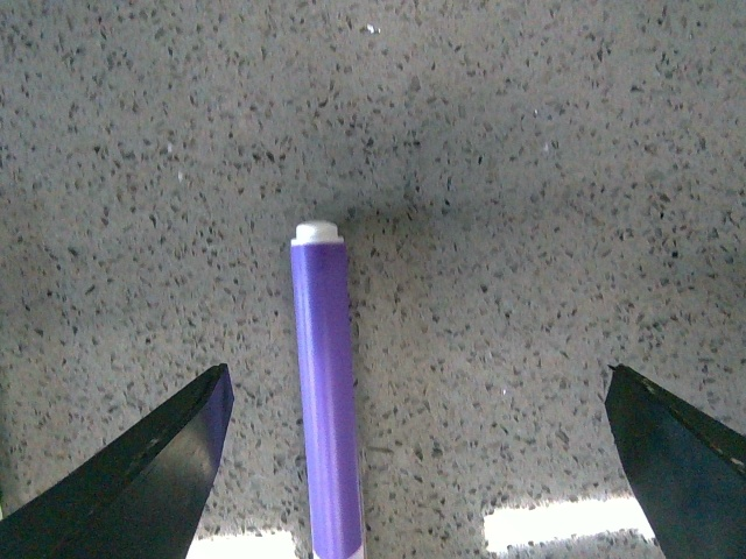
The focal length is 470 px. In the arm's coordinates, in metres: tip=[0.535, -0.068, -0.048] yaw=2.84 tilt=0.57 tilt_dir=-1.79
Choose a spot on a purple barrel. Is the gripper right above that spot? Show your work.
Purple barrel: pixel (325, 409)
Spot straight below the gripper: (405, 361)
Error right in the picture ≈ -0.023 m
Error up in the picture ≈ -0.013 m
Picture right, in the arm's axes = (cos(yaw), sin(yaw)) = (cos(2.84), sin(2.84)) = (-0.955, 0.297)
Picture up, in the arm's axes = (-sin(yaw), cos(yaw)) = (-0.297, -0.955)
Move = error right × picture right + error up × picture up = -0.023 × (-0.955, 0.297) + (-0.013) × (-0.297, -0.955) = (0.026, 0.006) m
Goal = tip + move = (0.535, -0.068) + (0.026, 0.006) = (0.561, -0.062) m
Length of the move = √(0.026² + 0.006²) = 0.027 m
Lined up (within 0.02 m)? 0.027 ≥ 0.02, so no
